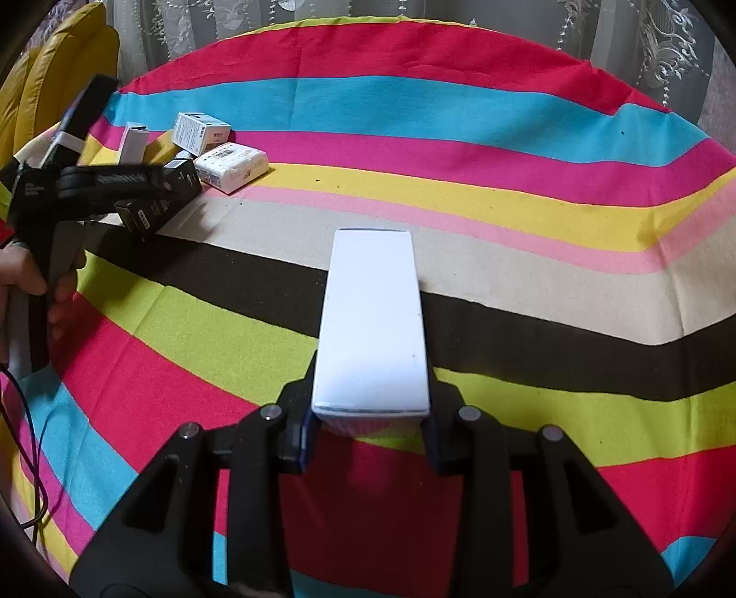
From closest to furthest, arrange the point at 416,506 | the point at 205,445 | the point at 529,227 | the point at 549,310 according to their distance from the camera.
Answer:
the point at 205,445
the point at 416,506
the point at 549,310
the point at 529,227

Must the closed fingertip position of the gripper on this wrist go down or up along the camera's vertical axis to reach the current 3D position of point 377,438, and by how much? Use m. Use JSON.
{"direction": "down", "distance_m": 0.024}

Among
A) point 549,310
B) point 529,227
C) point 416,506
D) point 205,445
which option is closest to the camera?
point 205,445

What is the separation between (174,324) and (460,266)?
0.191 metres

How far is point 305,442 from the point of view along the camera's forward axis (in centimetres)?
7.1

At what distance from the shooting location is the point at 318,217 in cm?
21.8

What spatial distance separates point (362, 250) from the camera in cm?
12.9

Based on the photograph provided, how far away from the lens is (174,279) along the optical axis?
17.4 cm

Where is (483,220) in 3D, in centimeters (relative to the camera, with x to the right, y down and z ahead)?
(9.3, -6.2, 21.8)

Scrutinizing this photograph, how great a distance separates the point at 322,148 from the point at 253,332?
228 mm

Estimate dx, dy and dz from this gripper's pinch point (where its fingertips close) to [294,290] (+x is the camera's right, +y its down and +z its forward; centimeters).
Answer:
(-4.7, -3.9, 3.8)

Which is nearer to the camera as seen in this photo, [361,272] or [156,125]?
[361,272]

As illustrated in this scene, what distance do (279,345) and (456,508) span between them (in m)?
0.117

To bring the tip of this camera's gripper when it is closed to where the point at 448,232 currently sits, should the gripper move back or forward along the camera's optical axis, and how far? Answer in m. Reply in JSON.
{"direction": "forward", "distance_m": 0.075}

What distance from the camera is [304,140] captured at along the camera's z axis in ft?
0.925

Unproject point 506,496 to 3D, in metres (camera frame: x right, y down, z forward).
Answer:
(0.031, 0.046, 0.047)

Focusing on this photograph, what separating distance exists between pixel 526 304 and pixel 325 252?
13.6cm

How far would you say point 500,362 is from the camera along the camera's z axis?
0.135 m

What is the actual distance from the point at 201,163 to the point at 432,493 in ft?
1.089

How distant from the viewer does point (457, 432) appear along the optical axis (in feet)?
0.246

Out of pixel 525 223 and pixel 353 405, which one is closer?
pixel 353 405

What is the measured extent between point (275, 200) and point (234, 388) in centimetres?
17.5

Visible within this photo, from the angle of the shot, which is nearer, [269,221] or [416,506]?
[416,506]

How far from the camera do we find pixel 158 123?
26.2cm

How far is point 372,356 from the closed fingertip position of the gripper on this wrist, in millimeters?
37

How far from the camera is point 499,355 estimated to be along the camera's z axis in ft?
0.453

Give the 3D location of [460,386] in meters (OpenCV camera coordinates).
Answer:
(0.044, 0.044, 0.128)
